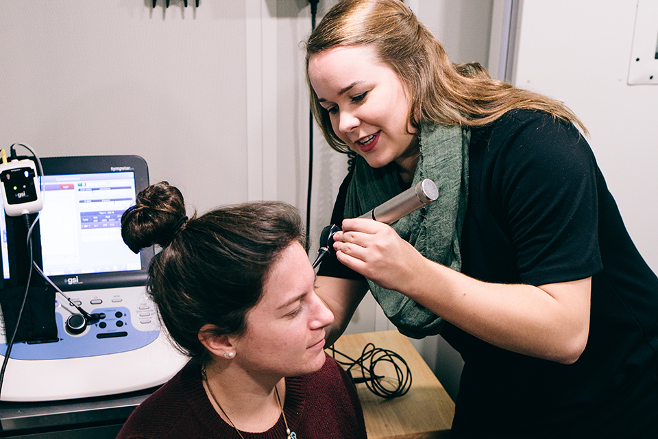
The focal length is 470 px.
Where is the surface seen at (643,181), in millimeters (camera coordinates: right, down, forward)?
(910, -110, 1357)

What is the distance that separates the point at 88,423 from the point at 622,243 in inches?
43.6

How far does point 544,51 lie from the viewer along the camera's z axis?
1225 millimetres

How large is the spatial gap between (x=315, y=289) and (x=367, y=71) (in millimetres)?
520

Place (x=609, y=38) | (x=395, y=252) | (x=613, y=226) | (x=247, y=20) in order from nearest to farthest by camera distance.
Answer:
1. (x=395, y=252)
2. (x=613, y=226)
3. (x=609, y=38)
4. (x=247, y=20)

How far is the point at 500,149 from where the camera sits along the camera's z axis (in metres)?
0.84

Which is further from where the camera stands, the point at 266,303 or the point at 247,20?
the point at 247,20

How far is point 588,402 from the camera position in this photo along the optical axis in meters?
0.92

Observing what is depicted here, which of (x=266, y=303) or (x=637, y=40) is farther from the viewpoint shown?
(x=637, y=40)

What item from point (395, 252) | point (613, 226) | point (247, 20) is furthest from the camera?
point (247, 20)

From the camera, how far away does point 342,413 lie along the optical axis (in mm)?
988

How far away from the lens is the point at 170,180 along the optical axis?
5.09 feet

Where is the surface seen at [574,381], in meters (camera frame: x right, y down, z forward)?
(0.48, 0.32, 0.92)

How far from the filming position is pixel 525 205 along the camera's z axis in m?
0.78

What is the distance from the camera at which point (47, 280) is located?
1079mm

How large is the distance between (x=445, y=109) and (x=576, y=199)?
29 cm

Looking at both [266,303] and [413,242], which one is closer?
[266,303]

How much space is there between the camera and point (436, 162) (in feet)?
2.94

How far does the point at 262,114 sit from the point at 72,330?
84cm

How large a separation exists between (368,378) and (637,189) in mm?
962

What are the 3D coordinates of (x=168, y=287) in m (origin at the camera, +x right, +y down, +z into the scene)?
(-0.27, 0.11, 0.80)

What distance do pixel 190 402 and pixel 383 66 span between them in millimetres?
700

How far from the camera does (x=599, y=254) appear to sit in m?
0.78
